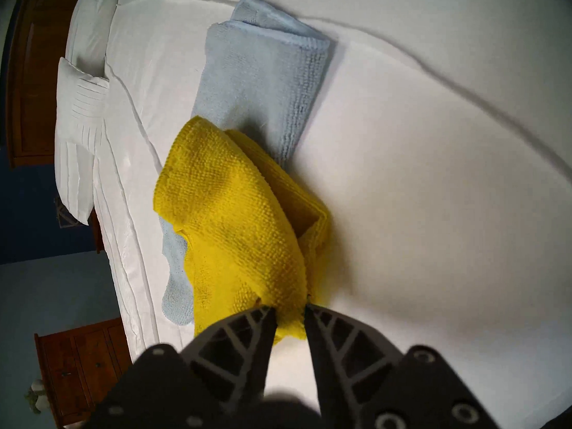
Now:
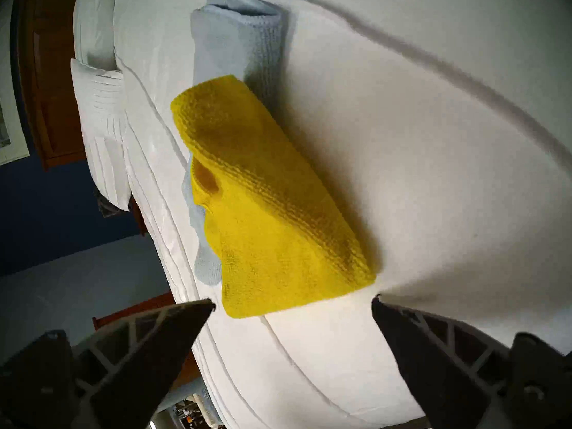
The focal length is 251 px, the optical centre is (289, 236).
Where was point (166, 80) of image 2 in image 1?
[159, 95]
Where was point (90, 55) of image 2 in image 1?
[80, 58]
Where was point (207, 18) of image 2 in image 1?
[229, 34]
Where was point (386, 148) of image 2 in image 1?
[446, 204]
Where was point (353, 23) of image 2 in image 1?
[421, 65]
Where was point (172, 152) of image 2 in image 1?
[152, 170]
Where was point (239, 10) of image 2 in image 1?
[274, 30]
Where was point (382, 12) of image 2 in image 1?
[457, 61]
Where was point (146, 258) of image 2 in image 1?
[98, 278]
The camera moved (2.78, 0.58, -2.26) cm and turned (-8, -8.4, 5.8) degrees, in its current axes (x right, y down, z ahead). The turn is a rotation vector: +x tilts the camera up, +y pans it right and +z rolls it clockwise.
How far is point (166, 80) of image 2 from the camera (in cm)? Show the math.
Match in image 1: (159, 95)
Lens distortion: too large to triangulate
Depth ≈ 35.1 cm
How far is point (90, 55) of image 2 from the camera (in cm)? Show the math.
Match in image 1: (80, 58)
Lens distortion: too large to triangulate
Depth ≈ 81.6 cm
